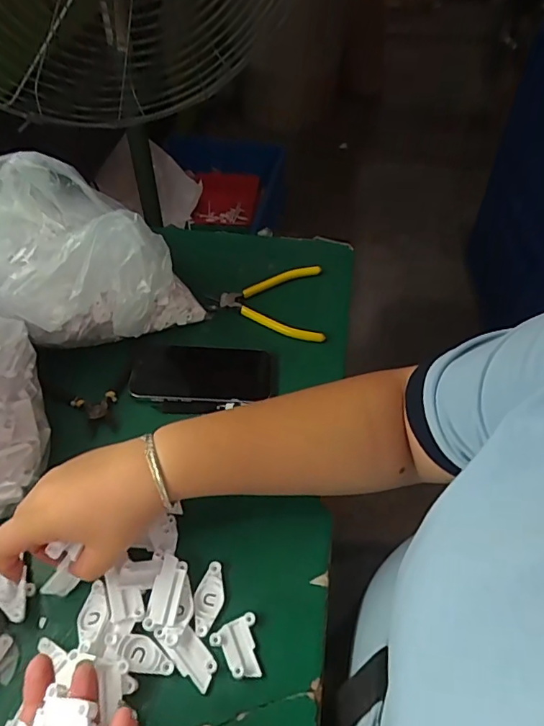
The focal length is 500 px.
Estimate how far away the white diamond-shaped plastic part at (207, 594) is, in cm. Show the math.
Edges: (209, 565), (208, 632)
Actual size ≈ 5.3 cm
Apparent size = √((209 - 208)² + (632 - 565)²) = 67 px
Distance = focal length × actual size / apparent size = 500 × 5.3 / 67 = 39.6 cm
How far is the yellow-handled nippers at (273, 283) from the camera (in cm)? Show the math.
Edges: (220, 296), (326, 339)
Actual size ≈ 13.7 cm
Apparent size = √((326 - 220)² + (339 - 296)²) = 114 px
Distance = focal length × actual size / apparent size = 500 × 13.7 / 114 = 60.1 cm
